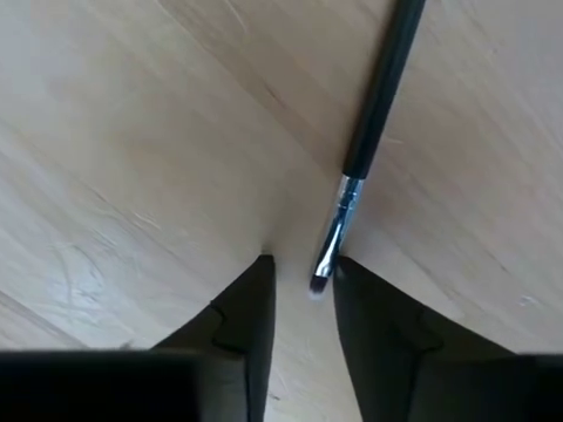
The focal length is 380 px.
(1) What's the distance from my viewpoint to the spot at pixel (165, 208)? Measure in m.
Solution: 0.10 m
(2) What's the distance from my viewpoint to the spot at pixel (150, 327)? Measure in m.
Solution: 0.11 m
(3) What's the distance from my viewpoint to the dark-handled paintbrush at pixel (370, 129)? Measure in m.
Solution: 0.09 m
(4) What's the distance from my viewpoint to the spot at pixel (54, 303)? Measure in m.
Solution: 0.11 m
